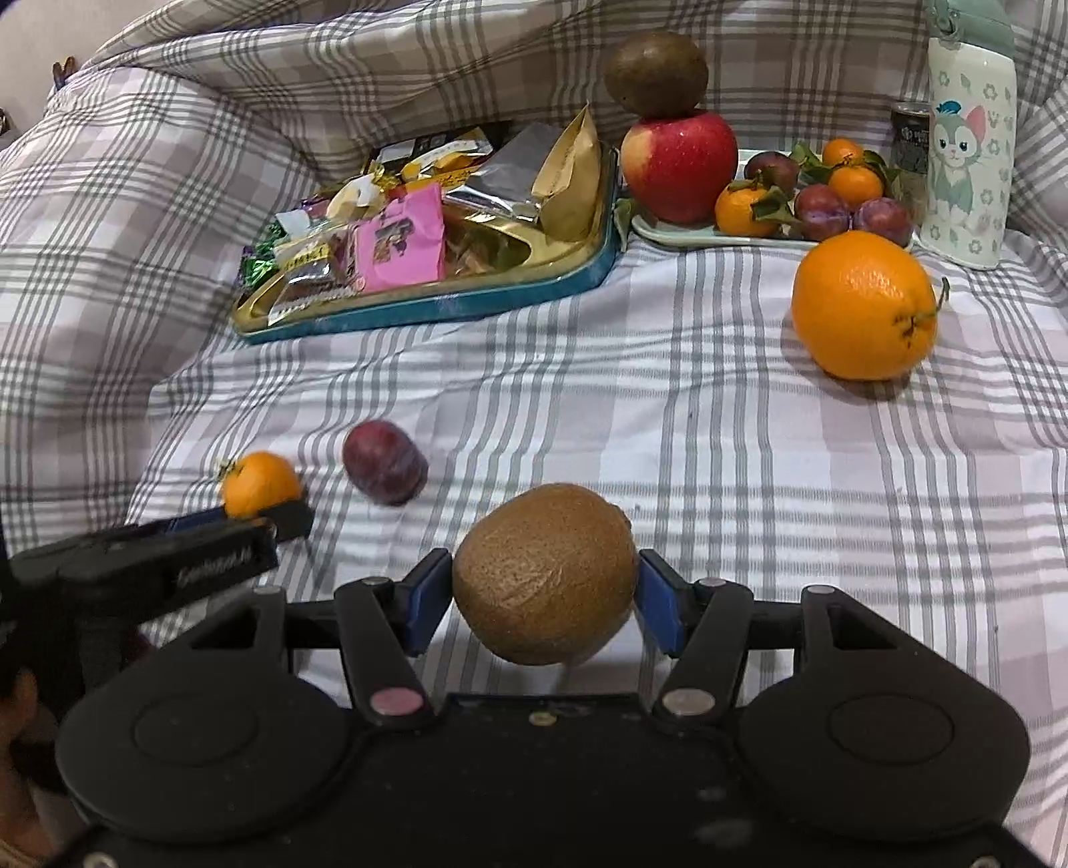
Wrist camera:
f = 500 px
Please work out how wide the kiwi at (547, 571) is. 4.7 cm
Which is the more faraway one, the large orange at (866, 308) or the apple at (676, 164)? the apple
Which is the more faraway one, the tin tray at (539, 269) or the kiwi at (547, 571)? the tin tray
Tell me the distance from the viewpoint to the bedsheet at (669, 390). 22.5 cm
